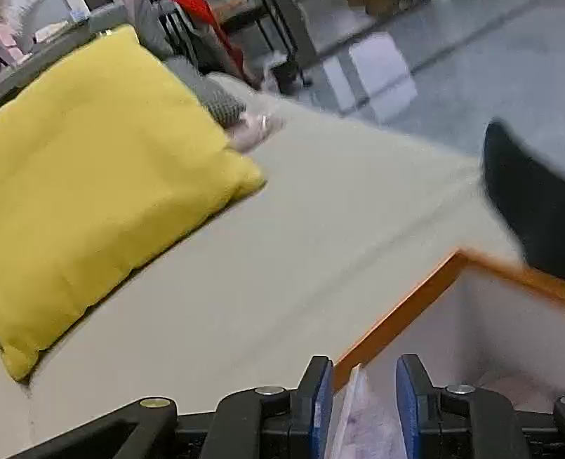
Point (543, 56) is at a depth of 160.9cm.
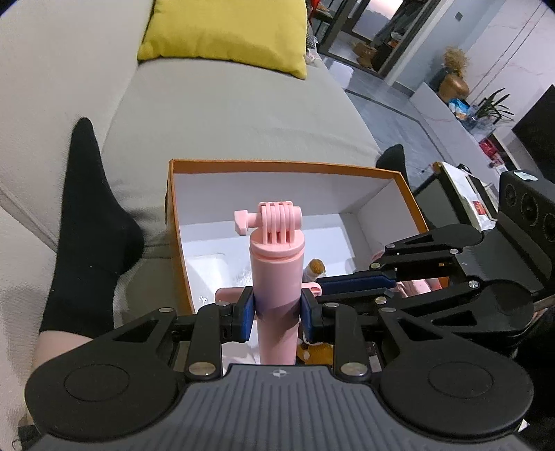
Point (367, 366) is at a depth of 6.0cm.
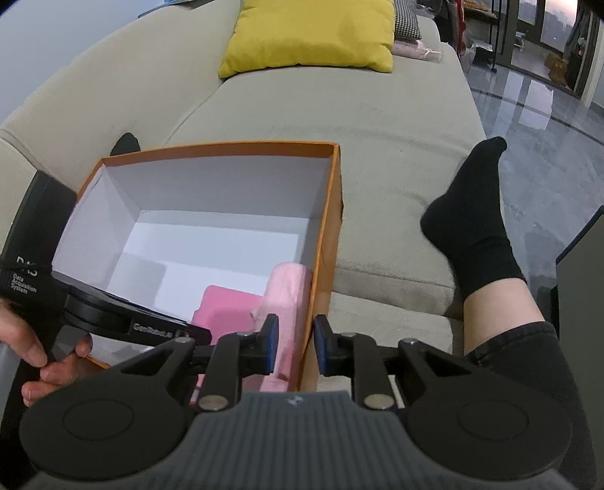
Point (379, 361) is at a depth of 7.6cm.
